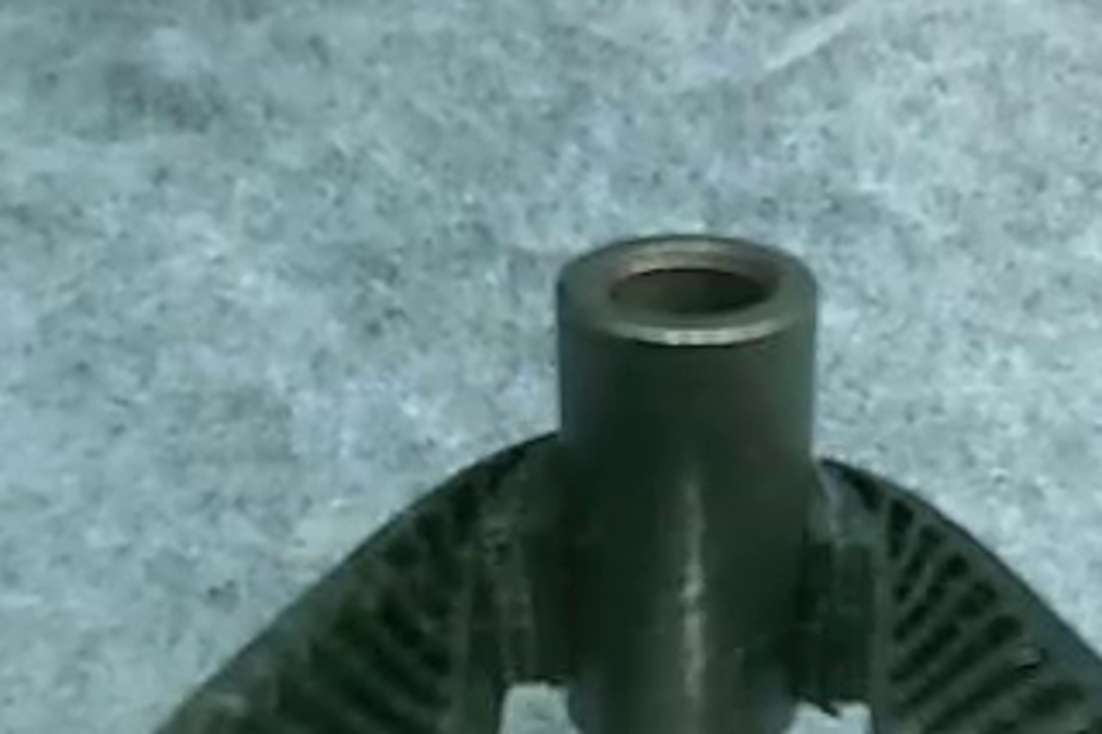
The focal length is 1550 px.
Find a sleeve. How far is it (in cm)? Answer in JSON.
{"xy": [683, 401], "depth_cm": 10.4}
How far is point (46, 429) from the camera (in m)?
0.148
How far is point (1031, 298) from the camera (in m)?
0.156
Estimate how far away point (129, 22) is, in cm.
15.1
